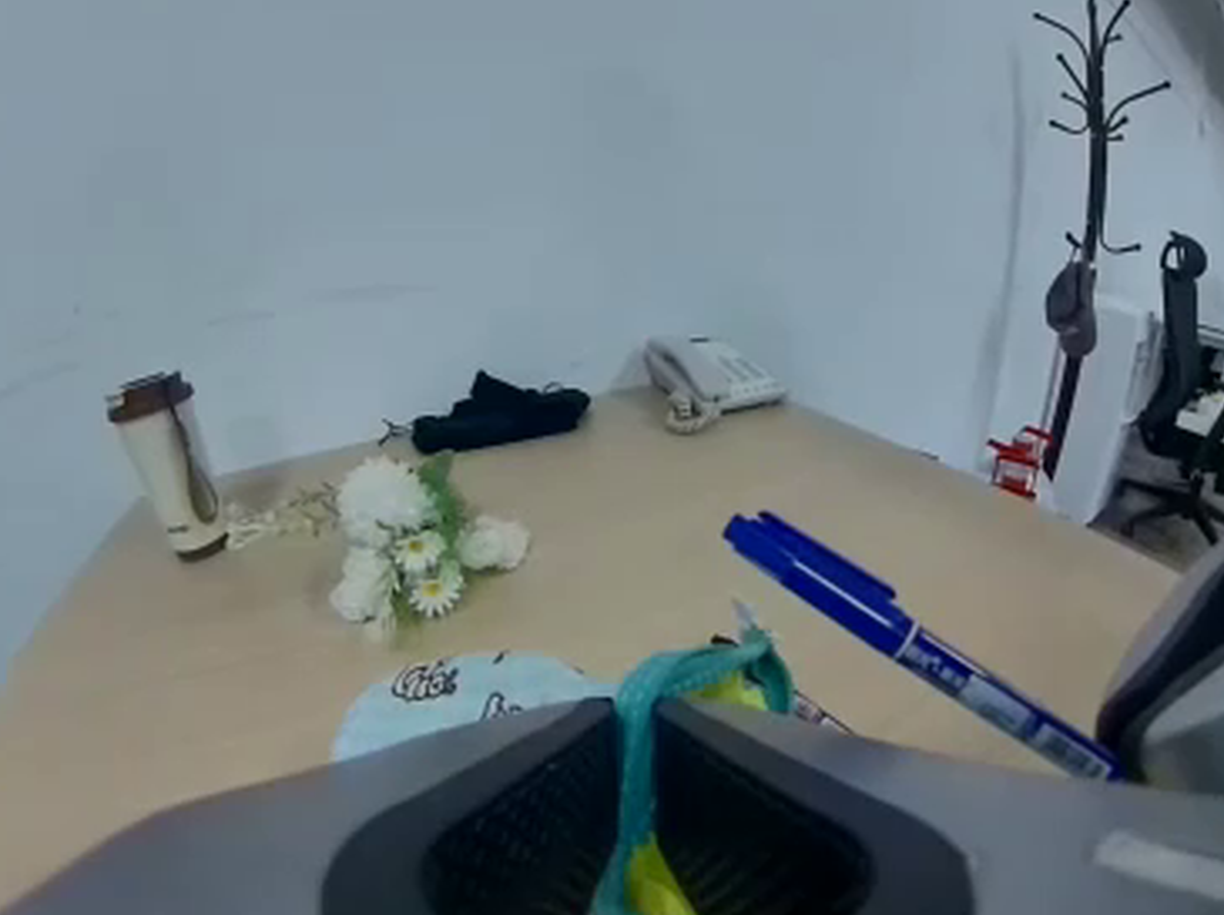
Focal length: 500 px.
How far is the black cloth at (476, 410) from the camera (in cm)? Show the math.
Real size ≈ 25.5 cm
Edge pixels: (417, 419), (586, 395)
Size in the image = sqrt((586 - 417)^2 + (419 - 395)^2) = 171 px
Depth = focal length * real size / size in the image = 500 * 25.5 / 171 = 74.6 cm
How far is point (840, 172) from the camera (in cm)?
91.1
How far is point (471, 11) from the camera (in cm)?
55.8
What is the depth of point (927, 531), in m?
0.428
